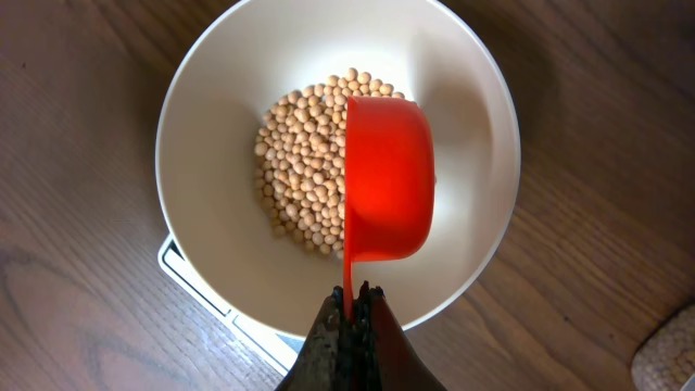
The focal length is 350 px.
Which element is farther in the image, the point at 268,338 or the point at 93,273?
the point at 93,273

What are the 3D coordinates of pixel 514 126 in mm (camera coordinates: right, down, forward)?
(69, -27, 143)

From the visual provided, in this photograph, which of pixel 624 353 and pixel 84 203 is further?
pixel 84 203

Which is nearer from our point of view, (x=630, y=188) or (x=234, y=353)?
(x=630, y=188)

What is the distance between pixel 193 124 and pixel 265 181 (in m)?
0.059

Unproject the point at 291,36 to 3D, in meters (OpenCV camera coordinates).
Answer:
(-0.027, -0.082, 0.183)

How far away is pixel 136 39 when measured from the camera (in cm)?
27.9

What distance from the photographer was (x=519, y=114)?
24.0 cm

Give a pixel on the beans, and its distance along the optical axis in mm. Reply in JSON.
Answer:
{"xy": [307, 163], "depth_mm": 215}

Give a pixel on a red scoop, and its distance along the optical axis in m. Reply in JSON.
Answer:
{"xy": [388, 178], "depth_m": 0.093}

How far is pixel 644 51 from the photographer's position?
227mm

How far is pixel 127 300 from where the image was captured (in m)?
0.293

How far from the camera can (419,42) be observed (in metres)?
0.171

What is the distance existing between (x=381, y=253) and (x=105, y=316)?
0.306 m

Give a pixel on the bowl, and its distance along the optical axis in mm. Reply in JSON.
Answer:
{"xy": [217, 88], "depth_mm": 183}

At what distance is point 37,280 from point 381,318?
1.192ft

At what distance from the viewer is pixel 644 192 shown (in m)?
0.232

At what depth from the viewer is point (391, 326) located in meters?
0.072

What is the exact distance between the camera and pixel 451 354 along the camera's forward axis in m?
0.256
